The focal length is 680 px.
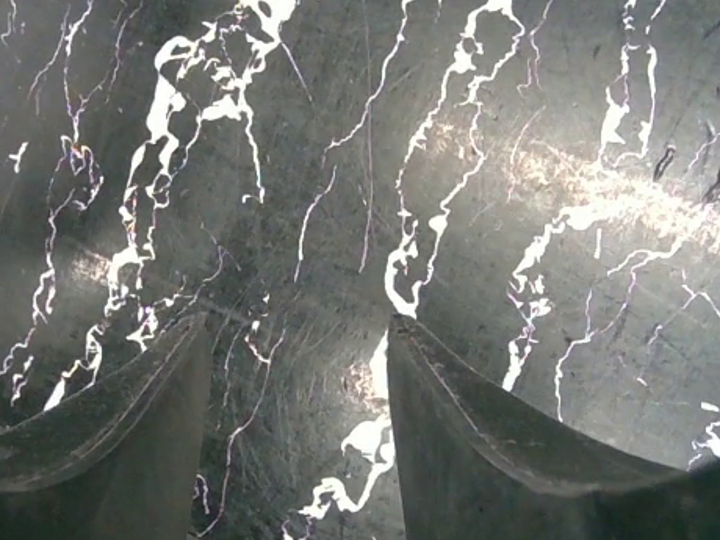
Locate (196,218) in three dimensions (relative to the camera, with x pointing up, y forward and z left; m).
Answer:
(0.024, 0.313, 0.077)

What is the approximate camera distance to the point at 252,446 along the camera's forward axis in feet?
1.012

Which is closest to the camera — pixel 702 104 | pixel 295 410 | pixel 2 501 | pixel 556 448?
pixel 2 501

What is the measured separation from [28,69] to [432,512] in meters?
0.323

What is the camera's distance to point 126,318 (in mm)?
320

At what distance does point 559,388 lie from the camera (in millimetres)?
282

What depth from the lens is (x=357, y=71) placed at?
0.973ft

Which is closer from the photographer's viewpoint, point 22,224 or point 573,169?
point 573,169

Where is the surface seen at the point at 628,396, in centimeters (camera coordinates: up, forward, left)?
(-4.9, 27.7, -10.5)

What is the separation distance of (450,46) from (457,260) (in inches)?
3.59

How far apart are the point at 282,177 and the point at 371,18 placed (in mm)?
80

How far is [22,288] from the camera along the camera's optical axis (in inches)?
13.08

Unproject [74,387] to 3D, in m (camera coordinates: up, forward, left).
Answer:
(-0.058, 0.327, 0.141)

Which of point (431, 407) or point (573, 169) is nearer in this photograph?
point (431, 407)

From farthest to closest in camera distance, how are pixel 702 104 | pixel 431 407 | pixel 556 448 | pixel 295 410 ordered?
pixel 295 410
pixel 702 104
pixel 431 407
pixel 556 448

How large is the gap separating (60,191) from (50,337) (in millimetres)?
73

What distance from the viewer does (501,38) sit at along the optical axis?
0.934 feet

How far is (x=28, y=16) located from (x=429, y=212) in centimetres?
22.8

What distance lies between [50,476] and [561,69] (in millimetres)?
265

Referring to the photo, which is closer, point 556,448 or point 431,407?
point 556,448

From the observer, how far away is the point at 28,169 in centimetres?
33.1

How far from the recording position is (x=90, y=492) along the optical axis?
0.067 meters

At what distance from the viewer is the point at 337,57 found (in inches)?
11.74
